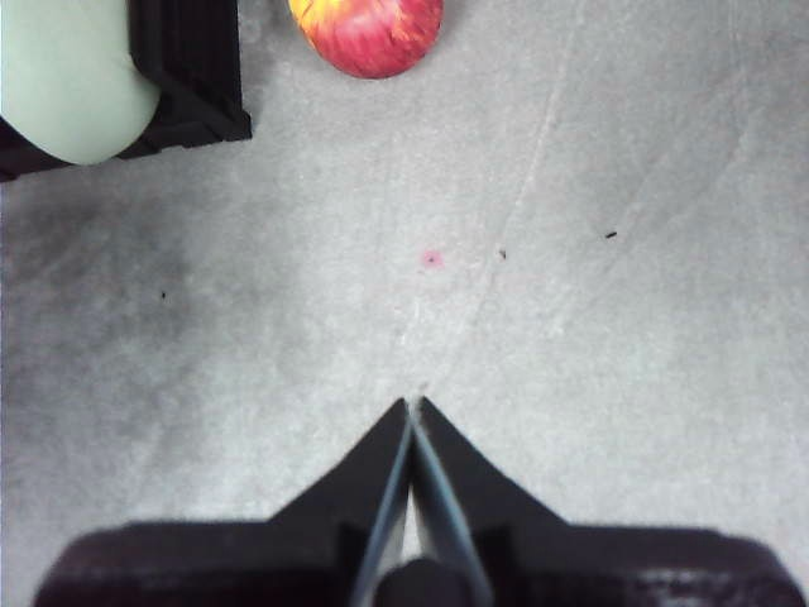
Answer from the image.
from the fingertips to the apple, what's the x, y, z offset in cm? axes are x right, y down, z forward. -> (-2.1, -14.9, 12.5)
